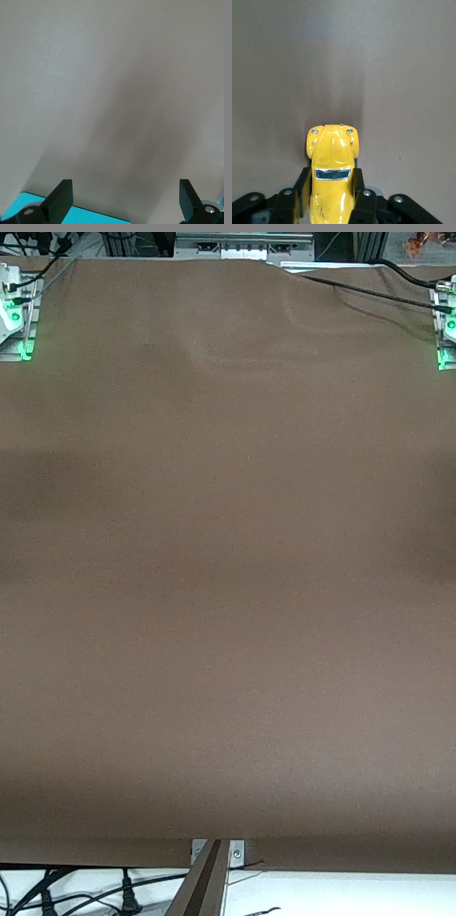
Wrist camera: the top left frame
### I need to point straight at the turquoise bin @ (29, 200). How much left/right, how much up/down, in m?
left: 0.231 metres, then down: 0.150 metres

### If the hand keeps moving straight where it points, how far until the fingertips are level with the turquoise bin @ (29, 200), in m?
approx. 0.220 metres

